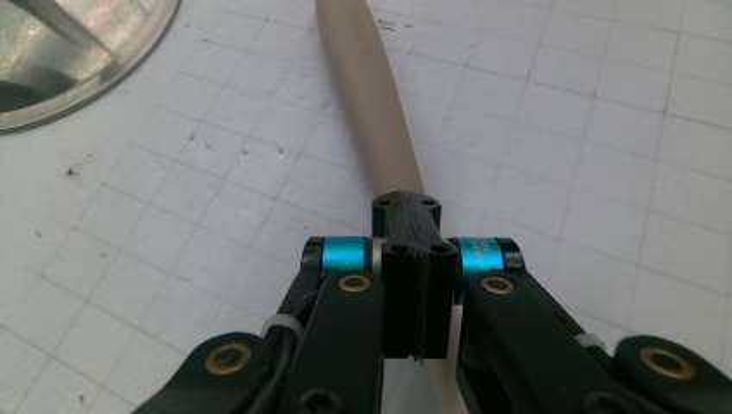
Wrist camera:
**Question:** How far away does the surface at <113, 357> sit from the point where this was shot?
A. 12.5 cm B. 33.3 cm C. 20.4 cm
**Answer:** A.

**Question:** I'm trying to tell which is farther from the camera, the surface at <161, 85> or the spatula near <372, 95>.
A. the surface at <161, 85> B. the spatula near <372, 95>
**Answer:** A.

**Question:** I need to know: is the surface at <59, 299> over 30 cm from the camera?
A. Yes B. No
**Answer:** B.

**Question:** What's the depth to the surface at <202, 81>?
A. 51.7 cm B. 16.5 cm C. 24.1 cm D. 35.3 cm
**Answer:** B.

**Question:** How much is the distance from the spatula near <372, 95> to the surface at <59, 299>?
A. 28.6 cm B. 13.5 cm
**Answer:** B.

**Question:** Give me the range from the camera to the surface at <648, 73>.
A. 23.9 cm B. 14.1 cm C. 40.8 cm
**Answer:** B.

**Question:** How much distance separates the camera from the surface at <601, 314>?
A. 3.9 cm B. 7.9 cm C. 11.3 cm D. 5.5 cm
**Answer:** C.

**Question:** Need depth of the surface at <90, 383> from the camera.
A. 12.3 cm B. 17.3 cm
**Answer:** A.

